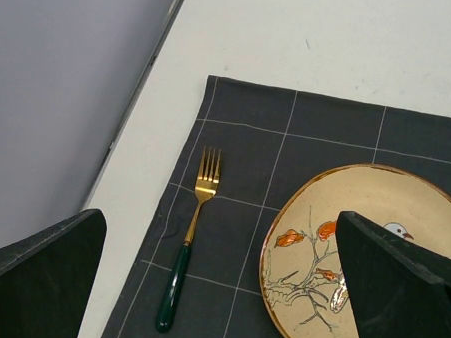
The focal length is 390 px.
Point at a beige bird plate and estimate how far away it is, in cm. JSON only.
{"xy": [304, 289], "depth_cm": 35.7}
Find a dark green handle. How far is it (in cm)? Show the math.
Pixel: (166, 312)
Endpoints: (161, 331), (186, 243)
Size in pixels = √((186 - 161)² + (331 - 243)²) = 91 px
Physical size ≈ 8.5 cm
Distance = focal length × physical size / size in pixels = 390 × 8.5 / 91 = 36.4 cm
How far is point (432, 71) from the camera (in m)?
0.447
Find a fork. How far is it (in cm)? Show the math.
Pixel: (206, 184)
Endpoints: (164, 331), (215, 151)
Size in pixels = √((215 - 164)² + (331 - 151)²) = 187 px
Physical size ≈ 19.1 cm
Distance = focal length × physical size / size in pixels = 390 × 19.1 / 187 = 39.8 cm
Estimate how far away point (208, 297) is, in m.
0.373
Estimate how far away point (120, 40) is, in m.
0.506
